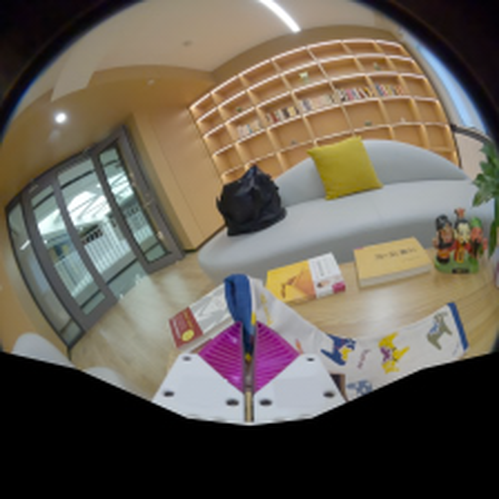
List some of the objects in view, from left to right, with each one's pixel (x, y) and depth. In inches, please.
- glass door: [101, 237]; 89.8 in
- glass door: [128, 190]; 92.3 in
- red and white book: [208, 317]; 18.3 in
- black bag: [248, 203]; 41.0 in
- grey sofa: [299, 219]; 41.5 in
- yellow book: [315, 277]; 18.6 in
- yellow pillow: [344, 168]; 41.5 in
- yellow book: [404, 257]; 14.3 in

